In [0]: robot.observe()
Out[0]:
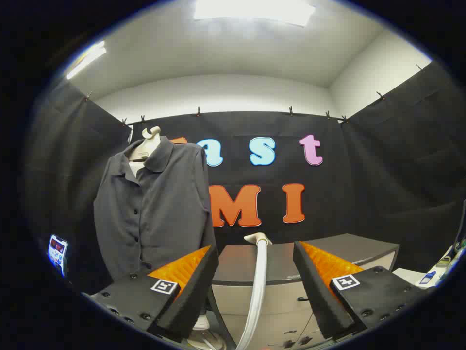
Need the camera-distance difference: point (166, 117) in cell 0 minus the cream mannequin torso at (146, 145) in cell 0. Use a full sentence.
Point (166, 117) in cell 0 is farther from the camera than the cream mannequin torso at (146, 145) in cell 0 by 0.82 meters.
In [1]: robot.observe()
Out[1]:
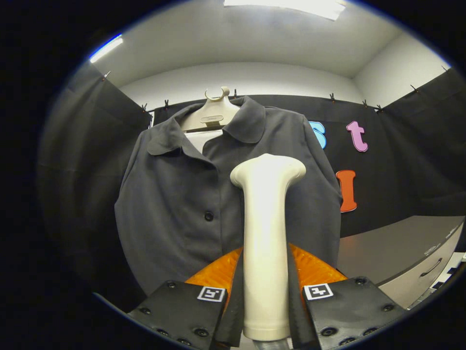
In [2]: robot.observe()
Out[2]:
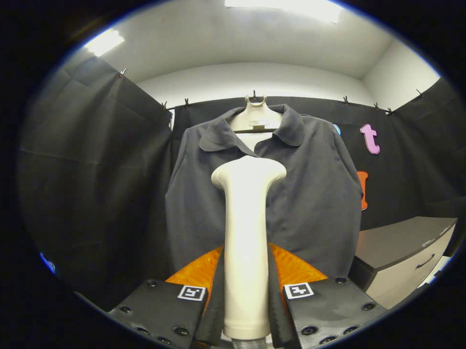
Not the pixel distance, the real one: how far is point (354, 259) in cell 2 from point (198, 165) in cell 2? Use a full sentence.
From point (354, 259) in cell 2 to point (198, 165) in cell 2 it is 0.47 meters.
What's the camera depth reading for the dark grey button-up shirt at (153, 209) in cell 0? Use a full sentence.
From the lens, the dark grey button-up shirt at (153, 209) in cell 0 is about 0.42 meters away.
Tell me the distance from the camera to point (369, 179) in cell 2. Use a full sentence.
The distance from the camera to point (369, 179) in cell 2 is 0.87 meters.
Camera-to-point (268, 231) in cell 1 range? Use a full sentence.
The depth at point (268, 231) in cell 1 is 0.11 meters.
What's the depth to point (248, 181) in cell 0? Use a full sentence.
The estimated depth of point (248, 181) in cell 0 from the camera is 1.15 meters.
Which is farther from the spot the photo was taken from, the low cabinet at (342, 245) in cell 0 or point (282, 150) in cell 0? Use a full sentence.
Between point (282, 150) in cell 0 and the low cabinet at (342, 245) in cell 0, the one that lies farther from the camera is point (282, 150) in cell 0.
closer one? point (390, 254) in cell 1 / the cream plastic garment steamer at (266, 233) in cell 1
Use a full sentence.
In the comparison between point (390, 254) in cell 1 and the cream plastic garment steamer at (266, 233) in cell 1, the closer to the camera is the cream plastic garment steamer at (266, 233) in cell 1.
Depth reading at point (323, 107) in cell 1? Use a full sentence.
Along the camera's viewing axis, point (323, 107) in cell 1 is 1.05 meters out.
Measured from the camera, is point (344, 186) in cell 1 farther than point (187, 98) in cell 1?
No.
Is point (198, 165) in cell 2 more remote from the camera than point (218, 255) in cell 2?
Yes.
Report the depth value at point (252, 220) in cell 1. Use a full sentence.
The distance from the camera to point (252, 220) in cell 1 is 0.13 meters.
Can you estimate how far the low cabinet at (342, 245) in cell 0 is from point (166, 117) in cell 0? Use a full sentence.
The 3D distance between point (166, 117) in cell 0 and the low cabinet at (342, 245) in cell 0 comes to 1.67 meters.
